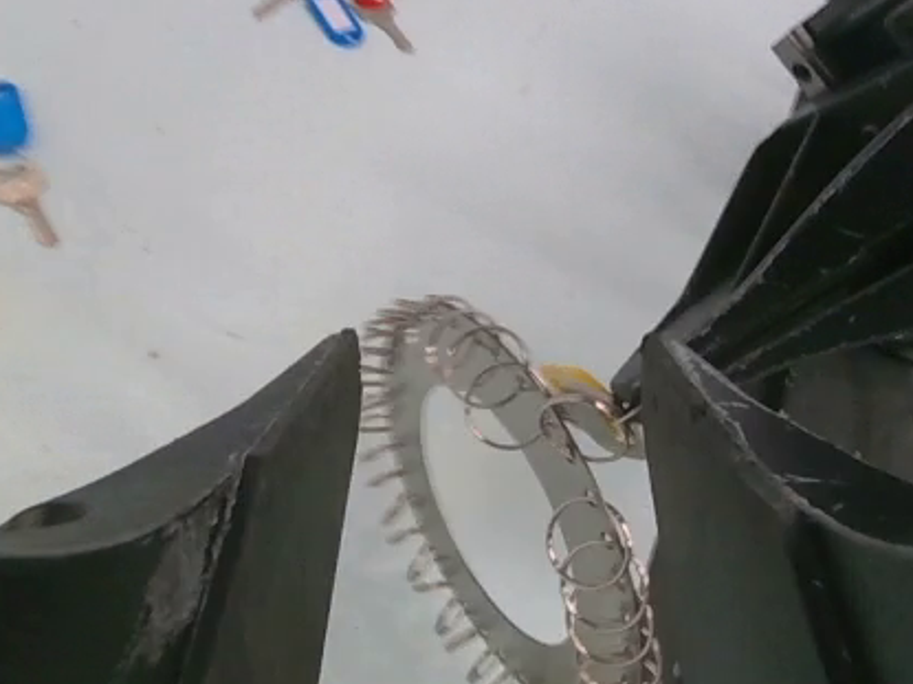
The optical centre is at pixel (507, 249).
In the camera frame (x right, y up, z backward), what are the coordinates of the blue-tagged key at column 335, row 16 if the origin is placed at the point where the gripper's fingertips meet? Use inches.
[-4.1, 6.4, -15.2]
